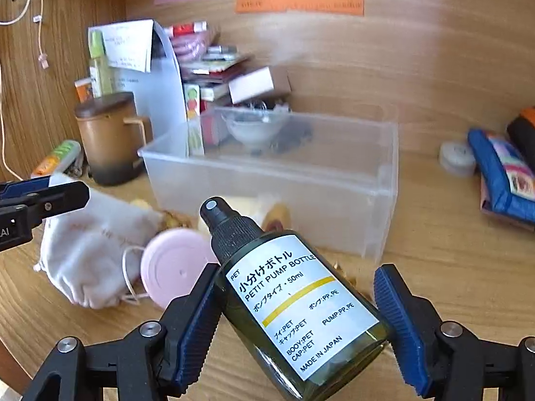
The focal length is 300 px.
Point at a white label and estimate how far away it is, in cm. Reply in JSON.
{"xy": [307, 313], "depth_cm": 7.7}
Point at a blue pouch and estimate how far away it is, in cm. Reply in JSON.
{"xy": [517, 194], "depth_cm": 26.2}
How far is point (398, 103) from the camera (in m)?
0.434
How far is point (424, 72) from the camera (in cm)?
39.6
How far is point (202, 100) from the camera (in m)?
0.408
